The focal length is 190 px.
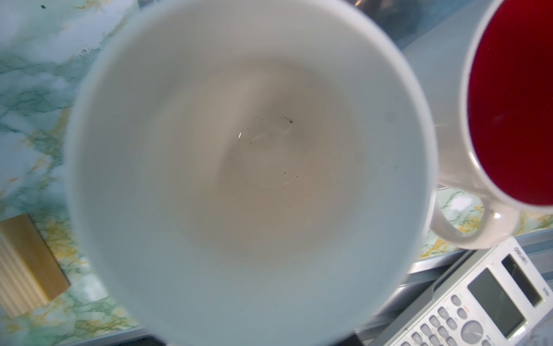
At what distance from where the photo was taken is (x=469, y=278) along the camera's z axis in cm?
15.8

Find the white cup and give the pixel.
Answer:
(239, 164)

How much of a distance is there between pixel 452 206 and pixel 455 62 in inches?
5.61

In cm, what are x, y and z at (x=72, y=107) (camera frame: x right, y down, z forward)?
(-15.2, -3.6, 13.8)

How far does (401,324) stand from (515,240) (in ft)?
0.371

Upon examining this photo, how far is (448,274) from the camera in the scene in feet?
0.541

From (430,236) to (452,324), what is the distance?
6.5 cm

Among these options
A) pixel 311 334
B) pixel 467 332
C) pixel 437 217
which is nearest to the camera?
pixel 311 334

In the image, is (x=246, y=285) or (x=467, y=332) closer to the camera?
(x=246, y=285)

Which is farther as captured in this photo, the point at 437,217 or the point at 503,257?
the point at 503,257

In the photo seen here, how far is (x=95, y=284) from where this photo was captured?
0.150 m

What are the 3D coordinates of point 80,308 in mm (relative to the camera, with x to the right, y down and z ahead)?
(-161, 107, 152)

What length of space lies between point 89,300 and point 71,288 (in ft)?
0.052

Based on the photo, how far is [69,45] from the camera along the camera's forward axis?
13.2 cm

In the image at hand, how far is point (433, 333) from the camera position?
0.156 meters

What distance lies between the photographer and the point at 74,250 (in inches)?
5.77

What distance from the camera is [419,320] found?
15.5 centimetres

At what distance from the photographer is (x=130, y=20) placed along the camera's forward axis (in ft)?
0.432
